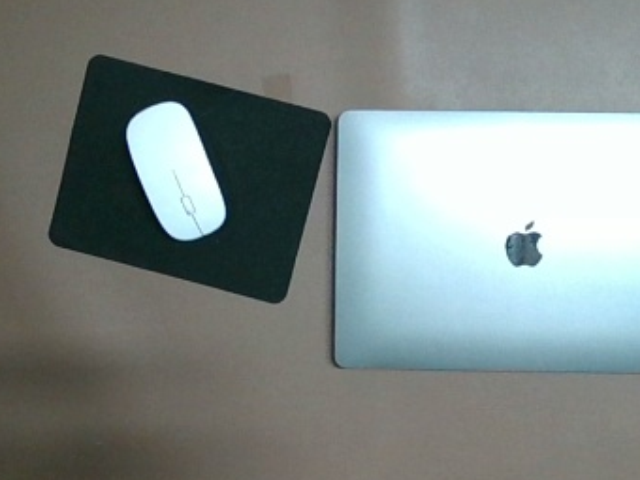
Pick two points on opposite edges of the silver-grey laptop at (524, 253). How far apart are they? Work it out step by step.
Physical size ≈ 20.8 cm
Endpoints: (523, 369), (527, 113)
Apparent size = √((527 − 523)² + (369 − 113)²) = 256 px
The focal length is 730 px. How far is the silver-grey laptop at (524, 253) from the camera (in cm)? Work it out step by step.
Distance from the camera = focal length × physical size / apparent size = 730 × 20.8 / 256 = 59.3 cm
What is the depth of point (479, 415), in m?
0.62
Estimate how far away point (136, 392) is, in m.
0.63
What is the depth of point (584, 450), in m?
0.62
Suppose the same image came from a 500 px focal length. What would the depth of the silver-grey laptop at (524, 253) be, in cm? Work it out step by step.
Distance from the camera = focal length × physical size / apparent size = 500 × 20.8 / 256 = 40.6 cm
